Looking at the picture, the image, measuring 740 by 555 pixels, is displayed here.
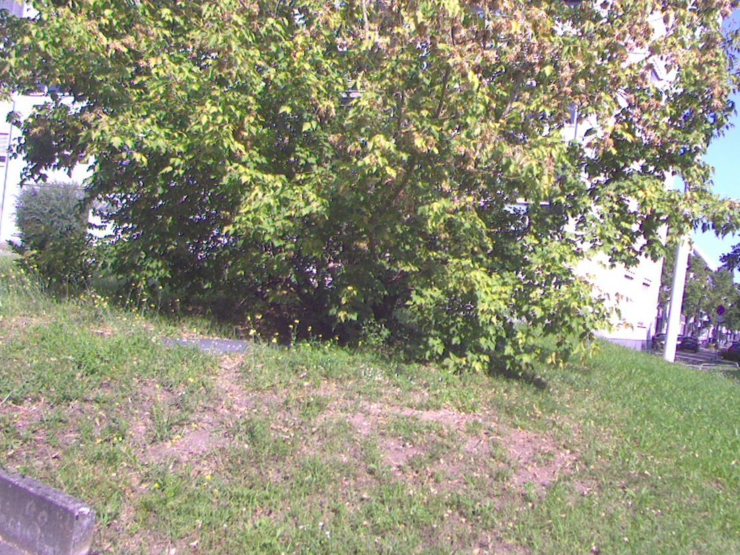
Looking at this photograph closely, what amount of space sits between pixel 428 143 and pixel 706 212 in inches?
137

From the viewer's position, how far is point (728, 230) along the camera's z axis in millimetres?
6212

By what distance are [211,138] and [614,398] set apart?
15.0 ft

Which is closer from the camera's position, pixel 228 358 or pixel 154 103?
pixel 228 358

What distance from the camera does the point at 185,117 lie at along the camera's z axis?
6237 mm

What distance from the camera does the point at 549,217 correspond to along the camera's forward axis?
295 inches

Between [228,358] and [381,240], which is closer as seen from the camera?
[228,358]

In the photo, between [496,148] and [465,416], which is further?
[465,416]

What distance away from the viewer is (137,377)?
4701mm

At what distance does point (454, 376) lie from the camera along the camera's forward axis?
19.5 ft

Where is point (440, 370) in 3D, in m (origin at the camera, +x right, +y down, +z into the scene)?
(0.72, 0.90, 6.50)

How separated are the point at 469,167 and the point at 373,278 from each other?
162cm

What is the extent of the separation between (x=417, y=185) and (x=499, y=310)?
61.2 inches

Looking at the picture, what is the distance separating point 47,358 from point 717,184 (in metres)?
6.77

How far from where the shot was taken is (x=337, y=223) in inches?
226

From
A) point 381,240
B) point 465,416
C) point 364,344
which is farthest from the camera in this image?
point 364,344

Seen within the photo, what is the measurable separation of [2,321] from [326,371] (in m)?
2.54

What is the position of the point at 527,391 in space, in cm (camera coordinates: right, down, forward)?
(150, 104, 609)

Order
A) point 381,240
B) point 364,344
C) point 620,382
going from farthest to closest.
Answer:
point 620,382 > point 364,344 > point 381,240

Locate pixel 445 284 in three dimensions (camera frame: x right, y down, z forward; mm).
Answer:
(721, 59, 6098)

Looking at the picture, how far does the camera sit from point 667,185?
7393 millimetres

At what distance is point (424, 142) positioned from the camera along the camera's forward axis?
4.50 m

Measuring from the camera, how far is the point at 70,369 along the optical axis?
15.1 ft
